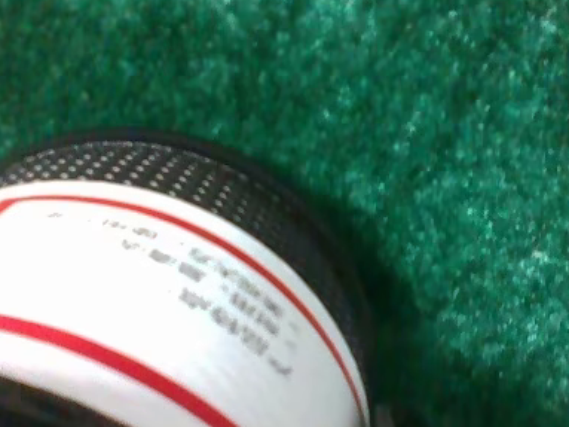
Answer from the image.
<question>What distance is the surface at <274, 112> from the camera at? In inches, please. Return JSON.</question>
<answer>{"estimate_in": 6.6}</answer>
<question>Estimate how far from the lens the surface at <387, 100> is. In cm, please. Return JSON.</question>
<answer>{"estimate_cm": 16.6}</answer>
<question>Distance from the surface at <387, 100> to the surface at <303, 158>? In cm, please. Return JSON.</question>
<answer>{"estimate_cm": 1.9}</answer>
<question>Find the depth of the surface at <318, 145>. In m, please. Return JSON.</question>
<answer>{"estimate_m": 0.169}</answer>
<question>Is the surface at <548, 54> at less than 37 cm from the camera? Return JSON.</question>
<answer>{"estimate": true}</answer>
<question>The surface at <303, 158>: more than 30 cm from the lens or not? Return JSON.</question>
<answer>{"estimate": false}</answer>
